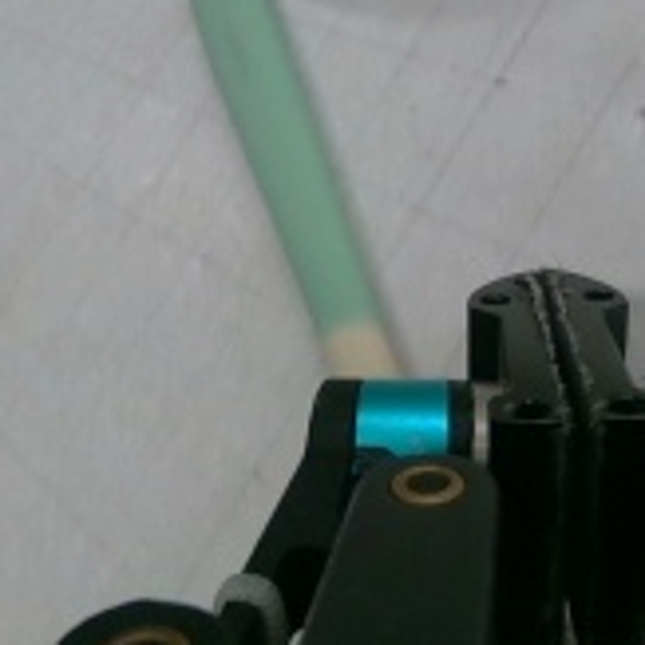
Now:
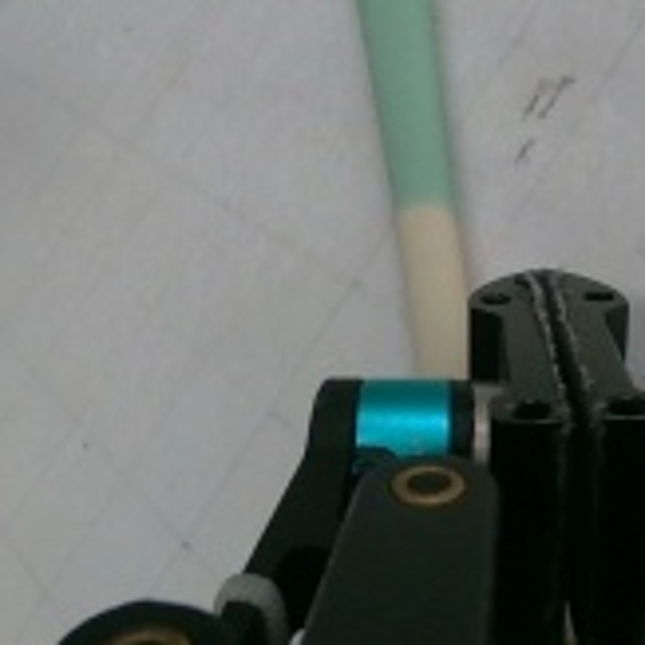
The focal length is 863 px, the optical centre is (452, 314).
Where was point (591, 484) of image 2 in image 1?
on the gripper
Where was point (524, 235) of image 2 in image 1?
hidden
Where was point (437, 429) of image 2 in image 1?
on the gripper
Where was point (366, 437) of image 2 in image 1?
on the gripper
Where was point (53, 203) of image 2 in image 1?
out of view
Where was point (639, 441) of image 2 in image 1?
on the gripper
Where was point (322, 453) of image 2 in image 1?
on the gripper
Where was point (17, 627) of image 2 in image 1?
out of view
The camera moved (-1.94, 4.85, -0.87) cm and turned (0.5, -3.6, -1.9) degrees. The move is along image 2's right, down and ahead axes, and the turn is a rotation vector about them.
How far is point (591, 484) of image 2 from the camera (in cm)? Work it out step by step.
Same point in image 1: it moves with the camera, so can't triangulate
Depth ~ 7.3 cm
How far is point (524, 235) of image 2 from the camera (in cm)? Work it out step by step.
Same point in image 1: hidden, so can't triangulate
Depth ~ 12.4 cm
